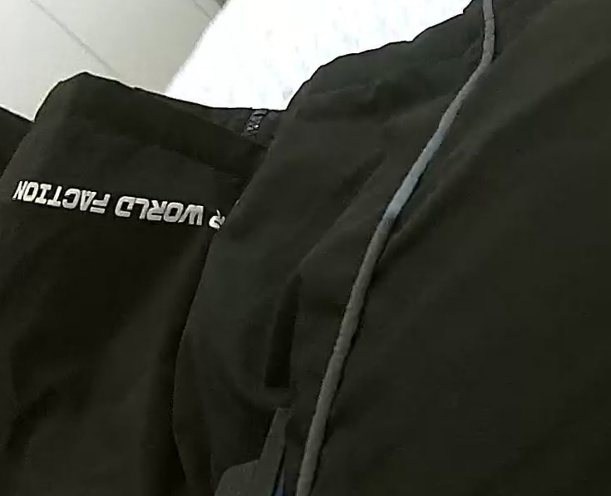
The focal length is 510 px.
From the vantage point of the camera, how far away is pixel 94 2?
1440 millimetres

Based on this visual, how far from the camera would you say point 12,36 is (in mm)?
1226

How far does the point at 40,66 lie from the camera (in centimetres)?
130.9

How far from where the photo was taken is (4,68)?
121.9 centimetres

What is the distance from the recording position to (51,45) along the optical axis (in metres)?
1.334

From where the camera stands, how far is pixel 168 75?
1.678 meters

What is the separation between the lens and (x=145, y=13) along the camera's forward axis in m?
1.595

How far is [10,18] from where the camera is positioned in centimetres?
121.6
